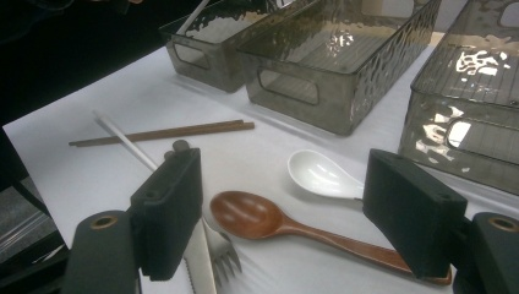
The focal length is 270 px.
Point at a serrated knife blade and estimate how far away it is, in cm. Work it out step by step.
Position in the image: (197, 256)
Edge pixels: (186, 261), (210, 256)
Apparent size = √((210 - 186)² + (261 - 256)²) = 25 px
Real size ≈ 1.9 cm
Depth = focal length · real size / apparent size = 270 · 1.9 / 25 = 20.5 cm
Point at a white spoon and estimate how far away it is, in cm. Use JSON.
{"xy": [317, 174], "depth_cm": 24.4}
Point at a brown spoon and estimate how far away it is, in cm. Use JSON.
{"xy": [247, 214], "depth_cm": 21.9}
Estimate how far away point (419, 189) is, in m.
0.07
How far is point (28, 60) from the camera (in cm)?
57.6
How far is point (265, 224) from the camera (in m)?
0.21
